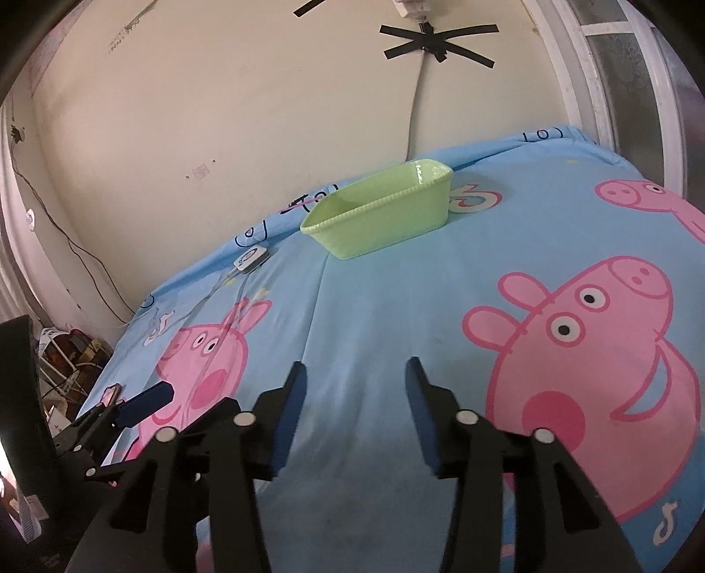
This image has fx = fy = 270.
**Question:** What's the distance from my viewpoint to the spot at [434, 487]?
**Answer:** The camera is 0.096 metres from the spot at [434, 487].

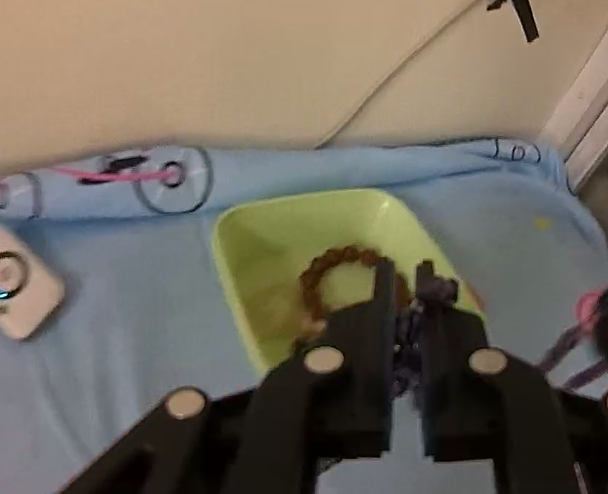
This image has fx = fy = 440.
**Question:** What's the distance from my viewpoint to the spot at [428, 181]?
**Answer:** The camera is 0.493 metres from the spot at [428, 181].

